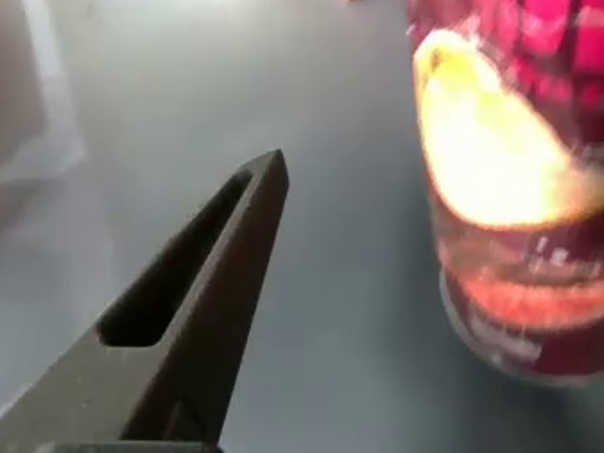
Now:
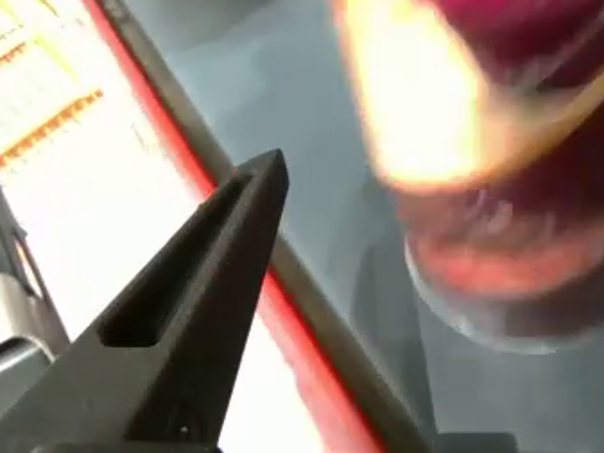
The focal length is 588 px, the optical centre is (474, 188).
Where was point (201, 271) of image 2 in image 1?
on the gripper
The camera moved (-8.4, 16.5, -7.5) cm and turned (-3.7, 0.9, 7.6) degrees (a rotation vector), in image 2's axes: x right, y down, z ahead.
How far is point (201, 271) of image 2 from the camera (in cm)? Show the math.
Match in image 1: it moves with the camera, so can't triangulate
Estimated depth ≈ 8.9 cm
